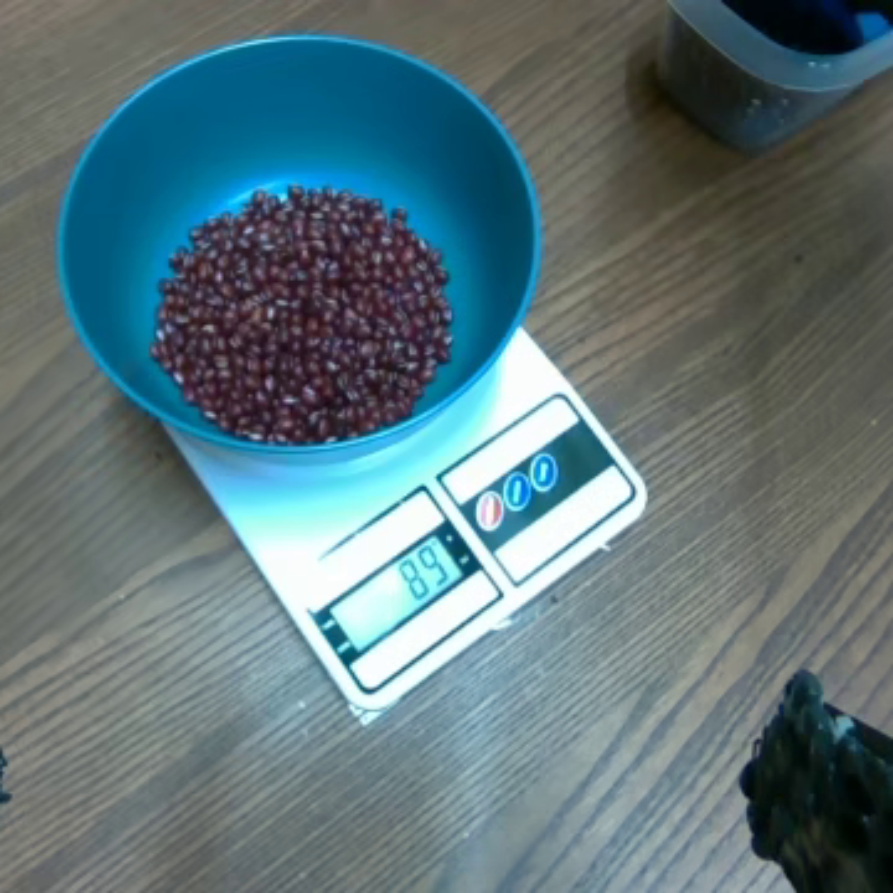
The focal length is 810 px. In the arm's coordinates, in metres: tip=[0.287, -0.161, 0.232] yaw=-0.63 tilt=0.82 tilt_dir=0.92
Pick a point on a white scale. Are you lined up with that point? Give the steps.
White scale: at (405, 537)
Where the gripper would land, going straight down: (373, 750)
Offset right in the image ≈ 0.012 m
Offset up in the image ≈ 0.080 m
Image right, in the arm's axes = (cos(yaw), sin(yaw)) = (cos(-0.63), sin(-0.63)) = (0.808, -0.589)
Image up, in the arm's axes = (-sin(yaw), cos(yaw)) = (0.589, 0.808)
Move = offset right × image right + offset up × image up = 0.012 × (0.808, -0.589) + 0.080 × (0.589, 0.808) = (0.057, 0.058) m
Target = tip + move = (0.287, -0.161) + (0.057, 0.058) = (0.344, -0.103) m
Length of the move = √(0.057² + 0.058²) = 0.081 m
Lined up (within 0.02 m)? 0.081 ≥ 0.02, so no
